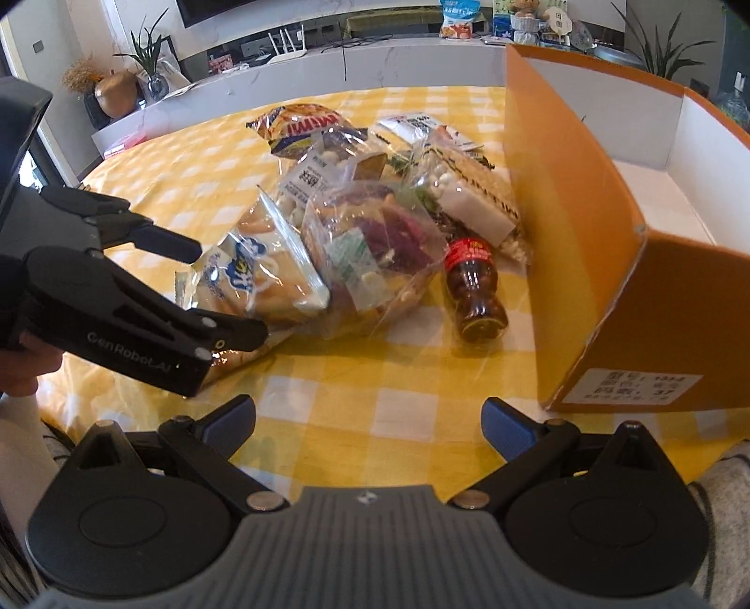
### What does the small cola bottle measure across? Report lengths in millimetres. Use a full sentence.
To grasp the small cola bottle, the gripper must open about 27 millimeters.

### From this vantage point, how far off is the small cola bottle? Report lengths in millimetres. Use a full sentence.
The distance between the camera and the small cola bottle comes out to 177 millimeters.

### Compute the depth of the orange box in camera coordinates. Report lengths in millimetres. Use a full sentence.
Relative to the camera, the orange box sits at a depth of 108 millimeters.

